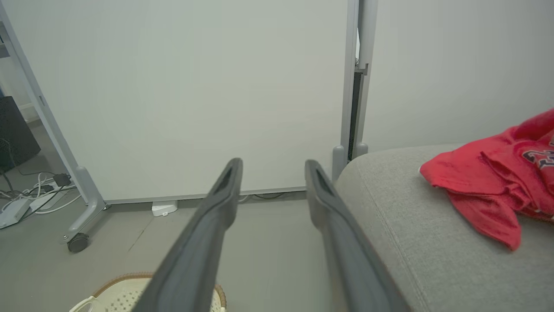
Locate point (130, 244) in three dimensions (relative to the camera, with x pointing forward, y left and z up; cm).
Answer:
(72.0, 50.2, -31.3)

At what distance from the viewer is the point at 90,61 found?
595 mm

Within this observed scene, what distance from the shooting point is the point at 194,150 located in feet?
2.392

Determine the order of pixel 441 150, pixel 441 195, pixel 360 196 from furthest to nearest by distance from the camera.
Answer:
1. pixel 441 150
2. pixel 360 196
3. pixel 441 195

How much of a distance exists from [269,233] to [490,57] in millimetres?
880

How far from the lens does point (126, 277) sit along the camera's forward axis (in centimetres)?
44.1

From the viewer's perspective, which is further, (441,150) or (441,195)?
(441,150)

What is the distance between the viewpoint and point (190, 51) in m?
0.589

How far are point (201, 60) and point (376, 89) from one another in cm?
53.0

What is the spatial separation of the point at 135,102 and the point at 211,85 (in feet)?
0.825

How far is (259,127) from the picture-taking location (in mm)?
693

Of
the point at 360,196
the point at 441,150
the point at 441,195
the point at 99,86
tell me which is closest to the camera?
the point at 441,195

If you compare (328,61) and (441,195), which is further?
(328,61)

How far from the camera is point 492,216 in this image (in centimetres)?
21.7

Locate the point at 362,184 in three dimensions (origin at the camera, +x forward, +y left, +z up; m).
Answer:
(0.387, -0.160, -0.055)

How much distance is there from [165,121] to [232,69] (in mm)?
276

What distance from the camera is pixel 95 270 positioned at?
635mm

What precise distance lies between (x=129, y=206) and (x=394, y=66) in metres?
1.138

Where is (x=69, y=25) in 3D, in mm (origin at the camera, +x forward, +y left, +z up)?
(550, 572, 357)

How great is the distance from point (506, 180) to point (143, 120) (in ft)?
2.737

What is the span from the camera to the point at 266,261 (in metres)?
0.628

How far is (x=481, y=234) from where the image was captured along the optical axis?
22.8 centimetres

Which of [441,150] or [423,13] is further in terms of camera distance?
[423,13]
